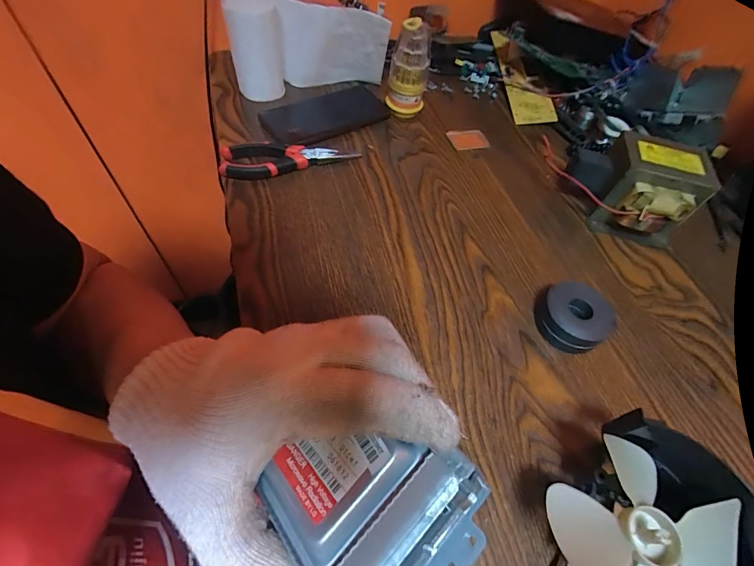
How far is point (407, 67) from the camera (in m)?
0.452
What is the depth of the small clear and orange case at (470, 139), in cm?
50.4
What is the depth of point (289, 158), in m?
0.420
